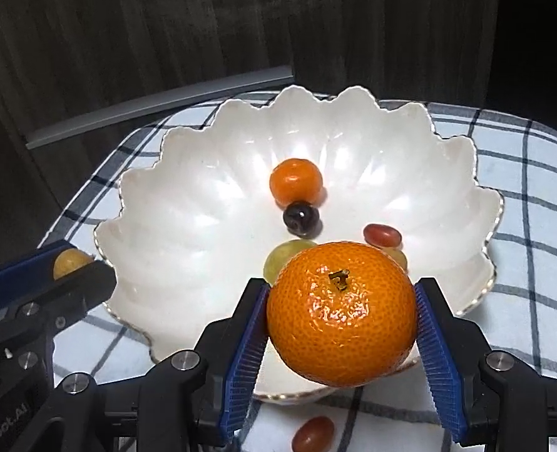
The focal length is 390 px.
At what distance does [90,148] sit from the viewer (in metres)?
0.715

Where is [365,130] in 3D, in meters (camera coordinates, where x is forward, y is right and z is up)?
(0.332, 0.077, 0.086)

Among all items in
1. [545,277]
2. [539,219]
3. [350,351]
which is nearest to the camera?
[350,351]

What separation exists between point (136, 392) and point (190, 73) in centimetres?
65.2

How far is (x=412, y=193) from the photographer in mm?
301

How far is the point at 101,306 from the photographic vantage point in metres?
0.297

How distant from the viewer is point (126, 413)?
73 millimetres

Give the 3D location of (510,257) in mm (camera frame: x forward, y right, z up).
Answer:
(260, 177, -28)

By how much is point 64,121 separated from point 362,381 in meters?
0.766

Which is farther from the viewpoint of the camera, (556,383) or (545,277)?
(545,277)

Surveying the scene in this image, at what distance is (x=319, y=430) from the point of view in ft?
0.650

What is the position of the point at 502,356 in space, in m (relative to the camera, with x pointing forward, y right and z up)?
(0.072, 0.048, -0.031)

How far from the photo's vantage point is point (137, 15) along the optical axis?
1.794ft

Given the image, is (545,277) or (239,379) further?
(545,277)

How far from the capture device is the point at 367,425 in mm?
206

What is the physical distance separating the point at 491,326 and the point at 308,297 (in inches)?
7.48

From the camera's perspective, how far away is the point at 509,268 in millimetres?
253

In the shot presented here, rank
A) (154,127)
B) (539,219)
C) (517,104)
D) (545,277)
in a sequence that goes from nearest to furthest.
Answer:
1. (545,277)
2. (539,219)
3. (154,127)
4. (517,104)

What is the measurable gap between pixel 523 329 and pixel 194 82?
634 mm

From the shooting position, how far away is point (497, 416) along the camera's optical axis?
2.42 inches

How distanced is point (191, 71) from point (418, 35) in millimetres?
427

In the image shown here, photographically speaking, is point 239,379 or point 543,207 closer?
point 239,379

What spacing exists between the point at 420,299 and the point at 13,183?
93.0 centimetres
